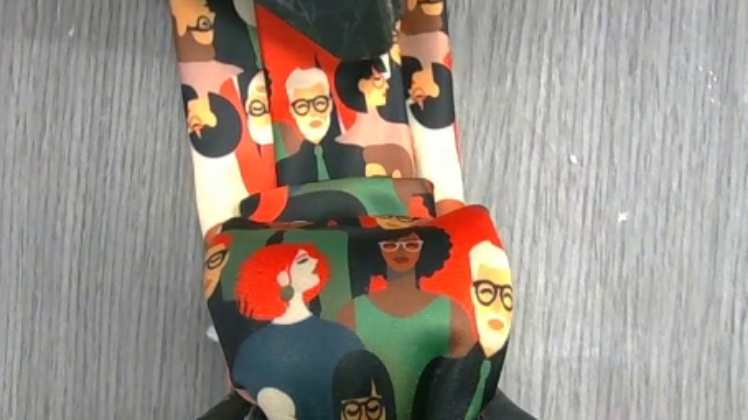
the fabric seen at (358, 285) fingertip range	5.0 cm
